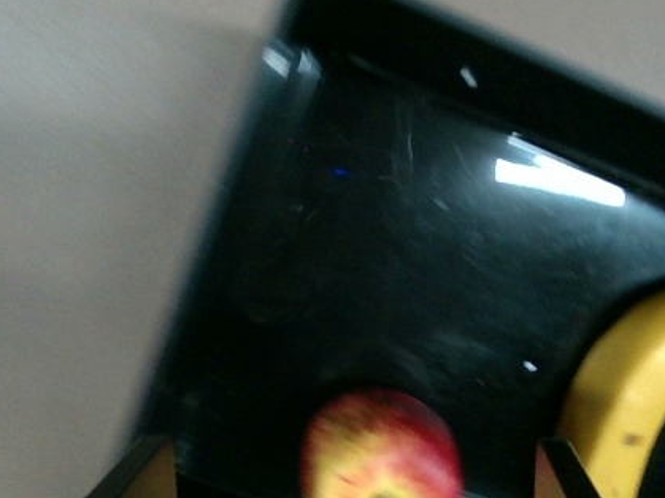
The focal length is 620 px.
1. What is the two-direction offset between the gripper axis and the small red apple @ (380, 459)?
5 millimeters right and 31 millimeters down
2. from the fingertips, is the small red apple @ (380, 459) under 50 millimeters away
no
